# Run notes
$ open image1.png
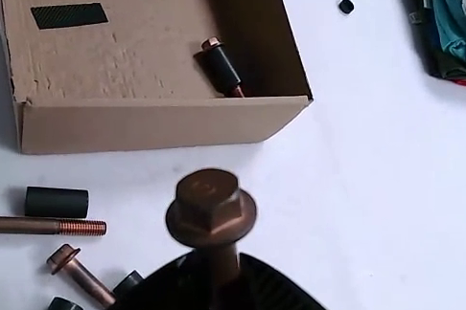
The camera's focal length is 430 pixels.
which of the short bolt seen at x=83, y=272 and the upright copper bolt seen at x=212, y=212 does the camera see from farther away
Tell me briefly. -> The short bolt, I'd say.
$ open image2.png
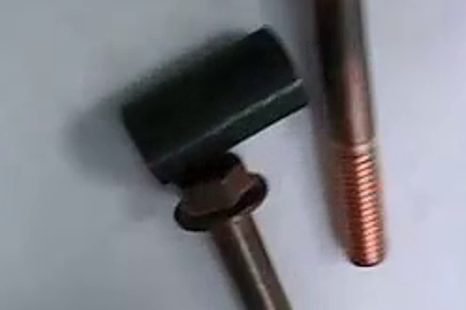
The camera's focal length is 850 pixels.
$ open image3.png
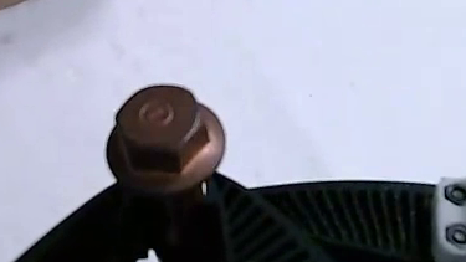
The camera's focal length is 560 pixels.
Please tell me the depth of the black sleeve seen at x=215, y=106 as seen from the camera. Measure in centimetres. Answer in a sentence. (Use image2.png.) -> It's 17.0cm away.
